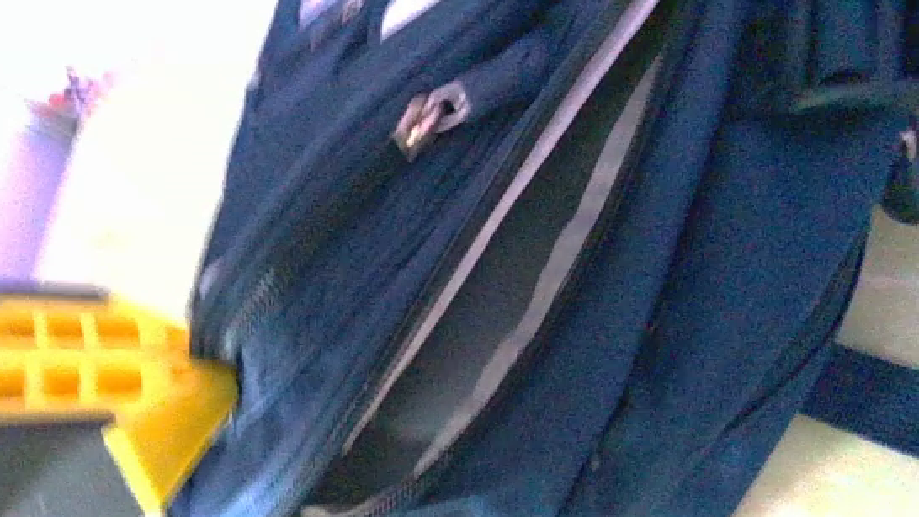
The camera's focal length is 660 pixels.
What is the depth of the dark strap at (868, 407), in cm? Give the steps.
Real size ~ 2.2 cm
Opposite edges: (859, 434), (886, 363)
Size in pixels = sqrt((886 - 859)**2 + (434 - 363)**2) = 76 px
Depth = focal length * real size / size in pixels = 660 * 2.2 / 76 = 19.1 cm
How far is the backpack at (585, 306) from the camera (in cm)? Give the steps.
Real size ~ 17.9 cm
Opposite edges: (192, 306), (845, 306)
Size in pixels = 845 - 192 = 653 px
Depth = focal length * real size / size in pixels = 660 * 17.9 / 653 = 18.1 cm
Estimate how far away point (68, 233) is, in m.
0.679
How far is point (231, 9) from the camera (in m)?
0.579
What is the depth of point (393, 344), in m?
0.142
